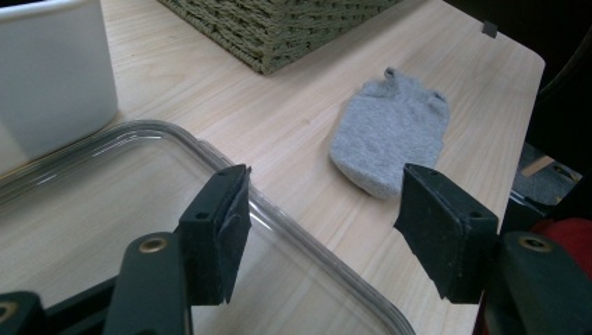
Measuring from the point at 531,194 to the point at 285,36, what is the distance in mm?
1408

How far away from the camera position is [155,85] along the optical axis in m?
0.203

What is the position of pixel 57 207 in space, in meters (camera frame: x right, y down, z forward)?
(-0.111, 0.018, 0.140)

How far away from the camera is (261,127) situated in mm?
205

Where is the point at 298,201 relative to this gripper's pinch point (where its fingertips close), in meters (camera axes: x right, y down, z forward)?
(-0.009, 0.012, 0.064)

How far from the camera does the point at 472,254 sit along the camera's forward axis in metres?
0.072

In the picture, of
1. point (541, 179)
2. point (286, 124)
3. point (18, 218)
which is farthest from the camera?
point (541, 179)

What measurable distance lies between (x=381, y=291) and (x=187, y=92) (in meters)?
0.173

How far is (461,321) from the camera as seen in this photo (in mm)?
158

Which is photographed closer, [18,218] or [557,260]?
[557,260]

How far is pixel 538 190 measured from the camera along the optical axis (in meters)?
1.252

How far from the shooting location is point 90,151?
0.159 m

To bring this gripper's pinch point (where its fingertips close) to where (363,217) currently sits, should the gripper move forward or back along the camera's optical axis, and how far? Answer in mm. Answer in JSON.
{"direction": "forward", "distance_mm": 69}

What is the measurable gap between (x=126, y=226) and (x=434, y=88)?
28.2 cm

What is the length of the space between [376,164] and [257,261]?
0.105 metres

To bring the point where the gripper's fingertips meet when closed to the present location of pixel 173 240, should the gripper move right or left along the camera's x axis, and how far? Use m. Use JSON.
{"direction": "left", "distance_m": 0.037}

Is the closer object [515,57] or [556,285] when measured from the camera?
[556,285]

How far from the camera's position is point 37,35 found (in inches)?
4.38

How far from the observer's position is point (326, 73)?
0.860 feet

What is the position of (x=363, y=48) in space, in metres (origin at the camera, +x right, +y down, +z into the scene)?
(0.068, -0.121, 0.304)

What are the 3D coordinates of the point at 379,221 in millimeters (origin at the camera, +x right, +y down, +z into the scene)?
(50, 32, 184)

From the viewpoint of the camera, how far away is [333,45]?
0.291 meters

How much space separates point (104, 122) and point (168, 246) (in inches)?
5.33

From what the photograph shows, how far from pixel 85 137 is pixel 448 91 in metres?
0.303

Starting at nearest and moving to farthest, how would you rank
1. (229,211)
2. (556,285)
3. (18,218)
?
(556,285) → (229,211) → (18,218)

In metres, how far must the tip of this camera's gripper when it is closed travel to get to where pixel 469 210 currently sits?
0.051

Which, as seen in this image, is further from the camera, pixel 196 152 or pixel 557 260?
pixel 196 152
